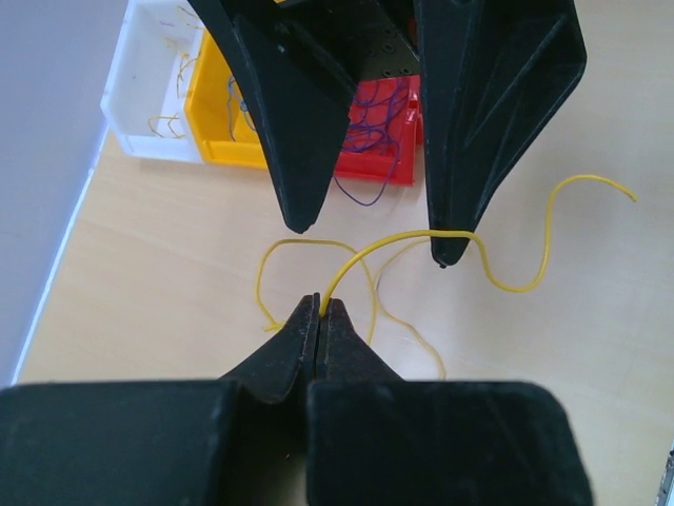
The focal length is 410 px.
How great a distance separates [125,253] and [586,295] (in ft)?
1.705

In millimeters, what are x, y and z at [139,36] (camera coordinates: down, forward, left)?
(-263, 483, 238)

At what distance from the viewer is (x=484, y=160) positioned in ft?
0.426

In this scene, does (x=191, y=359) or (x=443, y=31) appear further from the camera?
(x=191, y=359)

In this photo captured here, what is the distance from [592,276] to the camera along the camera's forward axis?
0.360m

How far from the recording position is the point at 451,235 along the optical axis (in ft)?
0.410

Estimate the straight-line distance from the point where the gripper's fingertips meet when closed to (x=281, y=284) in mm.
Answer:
307

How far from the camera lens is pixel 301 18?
0.162 metres

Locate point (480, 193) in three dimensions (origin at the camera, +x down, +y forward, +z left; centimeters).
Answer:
(-2.1, 13.3, -4.6)

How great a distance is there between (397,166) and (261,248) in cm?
18.0

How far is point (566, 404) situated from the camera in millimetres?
352

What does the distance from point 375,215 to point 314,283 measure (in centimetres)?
9.6

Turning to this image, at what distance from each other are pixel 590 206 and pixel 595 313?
0.096m

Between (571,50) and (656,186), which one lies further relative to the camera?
(656,186)

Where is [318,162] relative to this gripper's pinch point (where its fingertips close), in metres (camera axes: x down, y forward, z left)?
(-0.058, 0.032, 0.004)

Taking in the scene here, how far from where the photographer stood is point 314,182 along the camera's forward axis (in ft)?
0.595

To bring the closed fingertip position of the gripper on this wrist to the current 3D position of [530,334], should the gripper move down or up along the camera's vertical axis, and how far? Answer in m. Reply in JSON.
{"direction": "down", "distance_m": 0.052}

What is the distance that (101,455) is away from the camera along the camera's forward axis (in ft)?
0.099

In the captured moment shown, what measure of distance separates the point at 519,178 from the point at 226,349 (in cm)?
35.3

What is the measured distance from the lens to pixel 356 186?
1.443ft

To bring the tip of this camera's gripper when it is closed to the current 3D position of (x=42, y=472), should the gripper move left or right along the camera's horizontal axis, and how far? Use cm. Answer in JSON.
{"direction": "left", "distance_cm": 1.6}

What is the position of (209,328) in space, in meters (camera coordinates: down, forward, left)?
(0.080, 0.471, 0.150)

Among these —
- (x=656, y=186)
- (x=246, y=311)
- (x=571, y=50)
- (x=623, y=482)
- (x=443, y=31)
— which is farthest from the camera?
(x=246, y=311)

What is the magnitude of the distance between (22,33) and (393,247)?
18.74 inches

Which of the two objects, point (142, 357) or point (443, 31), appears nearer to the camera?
point (443, 31)

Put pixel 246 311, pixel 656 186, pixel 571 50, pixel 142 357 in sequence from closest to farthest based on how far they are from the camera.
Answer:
1. pixel 571 50
2. pixel 656 186
3. pixel 246 311
4. pixel 142 357

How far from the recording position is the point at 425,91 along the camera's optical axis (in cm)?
11.0
